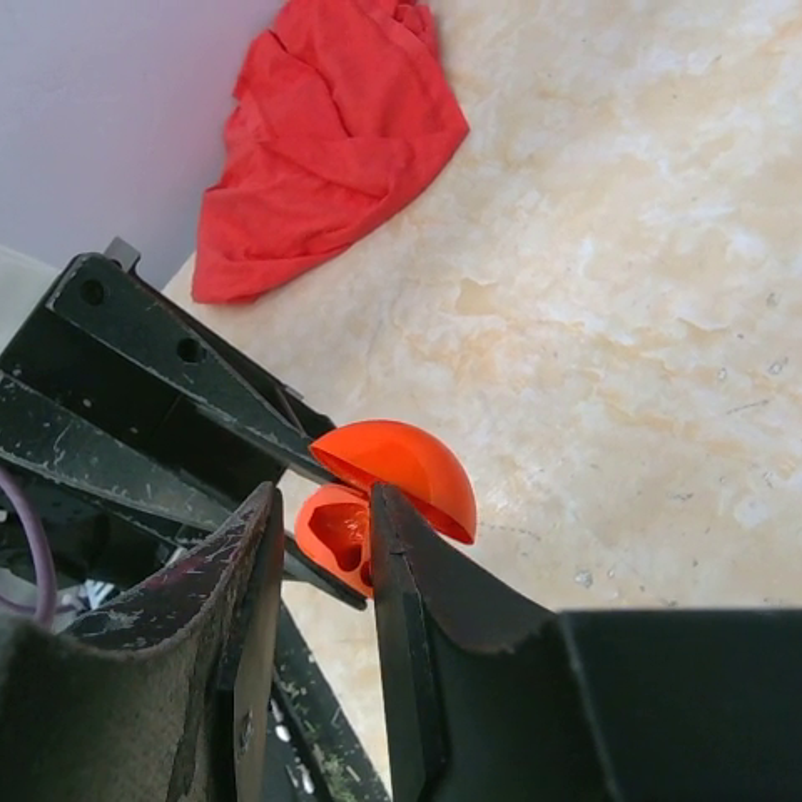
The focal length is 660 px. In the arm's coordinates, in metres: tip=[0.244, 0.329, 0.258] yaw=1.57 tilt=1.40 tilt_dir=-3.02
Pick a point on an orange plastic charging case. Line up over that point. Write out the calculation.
Orange plastic charging case: at (368, 451)
Going straight down, the gripper lands at: (363, 512)
Error right in the picture ~ 0.010 m
Error up in the picture ~ 0.008 m
Picture right, in the arm's axes = (cos(yaw), sin(yaw)) = (cos(1.57), sin(1.57)) = (0.001, 1.000)
Picture up, in the arm's axes = (-sin(yaw), cos(yaw)) = (-1.000, 0.001)
Move = error right * picture right + error up * picture up = 0.010 * (0.001, 1.000) + 0.008 * (-1.000, 0.001) = (-0.008, 0.010) m
Goal = tip + move = (0.244, 0.329) + (-0.008, 0.010) = (0.236, 0.339) m
Length of the move = sqrt((-0.008)**2 + 0.010**2) = 0.013 m
Lined up already (within 0.02 m)? 0.013 < 0.02, so yes
